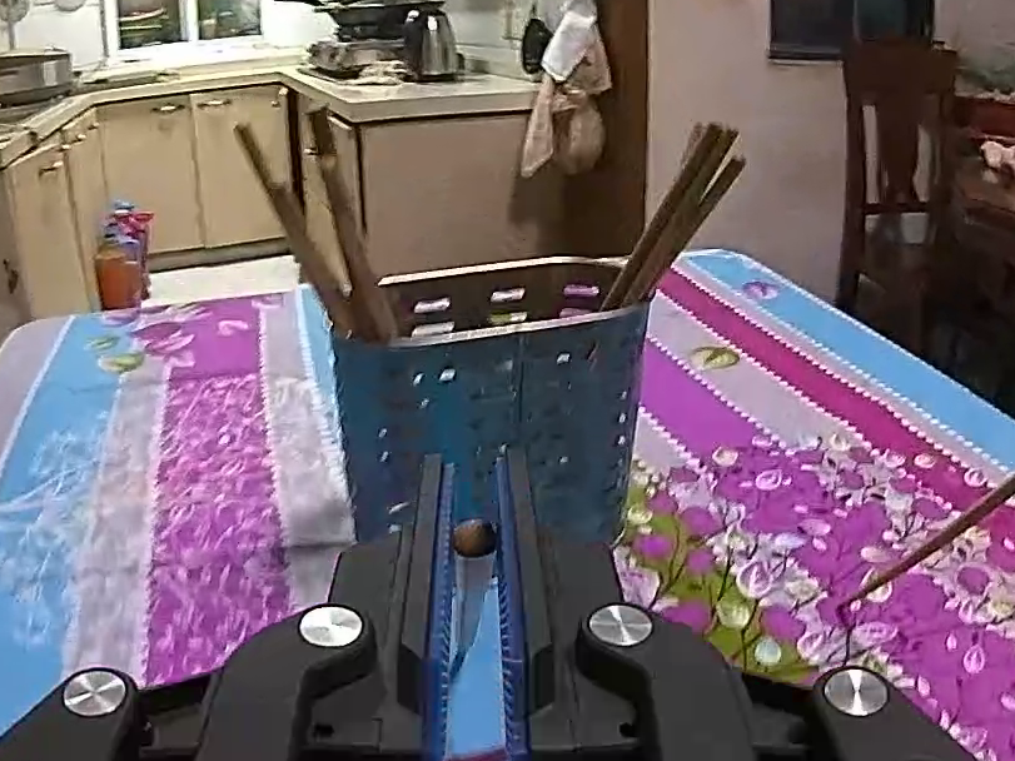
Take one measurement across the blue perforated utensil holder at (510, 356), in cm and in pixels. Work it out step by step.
Real size ~ 13.9 cm
Edge pixels: (338, 398), (637, 400)
Apparent size = sqrt((637 - 338)**2 + (400 - 398)**2) = 299 px
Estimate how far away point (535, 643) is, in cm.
7.6
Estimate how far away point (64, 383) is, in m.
0.557
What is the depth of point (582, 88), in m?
1.614
